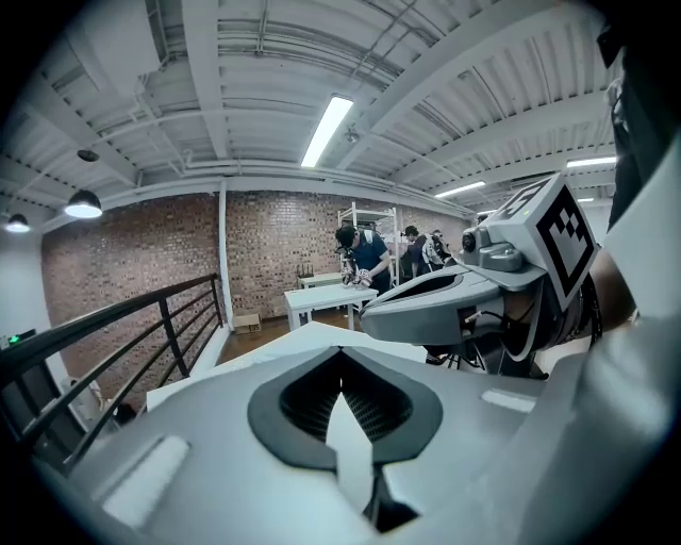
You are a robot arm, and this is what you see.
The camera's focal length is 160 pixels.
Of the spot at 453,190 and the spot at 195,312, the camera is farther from the spot at 453,190.
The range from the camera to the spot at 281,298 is 9.0 feet.
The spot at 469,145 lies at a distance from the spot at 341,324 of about 11.6 feet.
